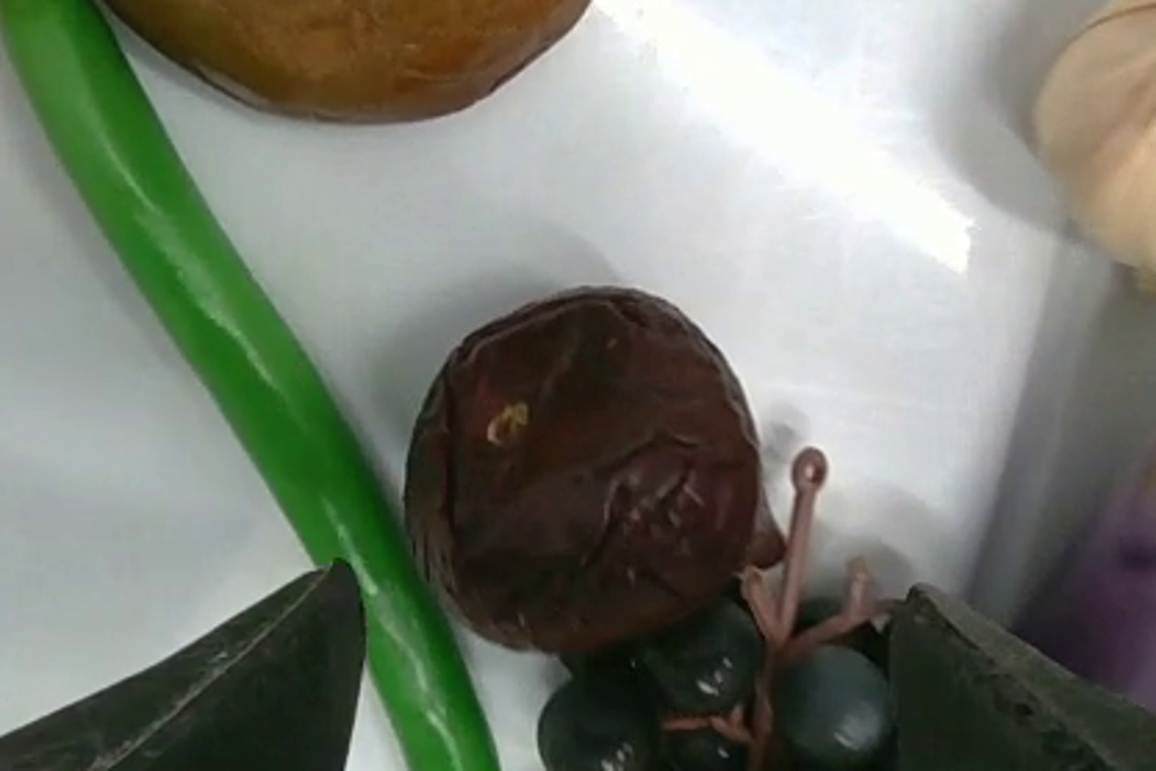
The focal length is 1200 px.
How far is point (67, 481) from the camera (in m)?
0.18
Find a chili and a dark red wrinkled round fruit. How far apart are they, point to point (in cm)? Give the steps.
Chili: pixel (81, 84), depth ≈ 14.6 cm
Dark red wrinkled round fruit: pixel (586, 522), depth ≈ 14.6 cm
Gap in the image plane ≈ 8.2 cm
Depth gap = 14.6 - 14.6 = 0.0 cm
Distance = √(gap in the image plane² + depth gap²) = √(8.2² + 0.0²) = 8.2 cm
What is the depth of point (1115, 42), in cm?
15.2
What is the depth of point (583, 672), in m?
0.17
